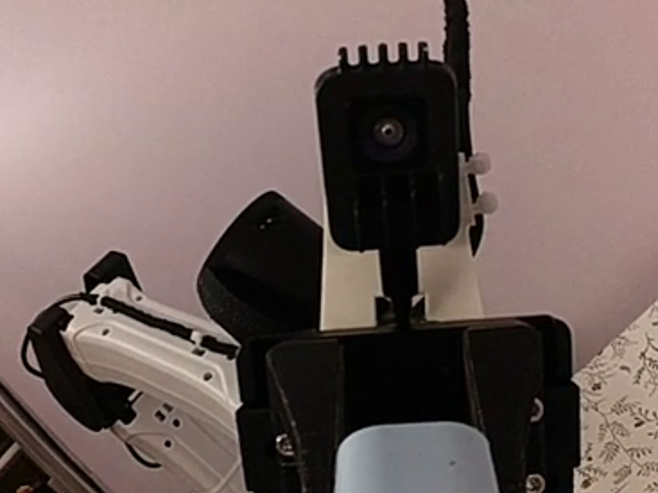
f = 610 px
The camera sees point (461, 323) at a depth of 172 mm.
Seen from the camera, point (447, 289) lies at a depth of 182 mm.
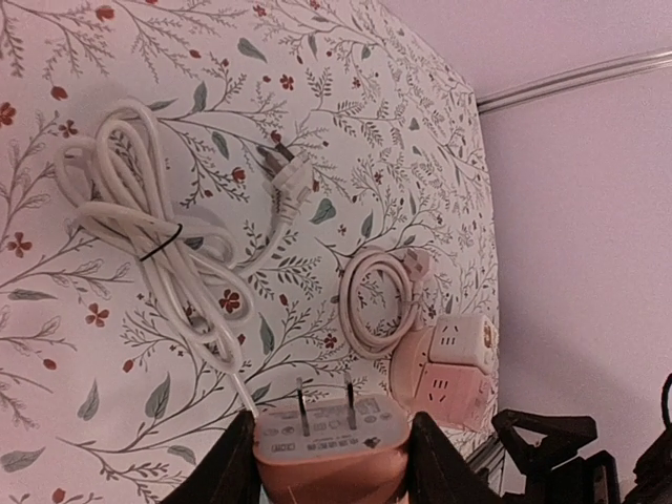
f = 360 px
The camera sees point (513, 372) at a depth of 639 mm.
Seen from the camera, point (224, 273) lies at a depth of 230 mm.
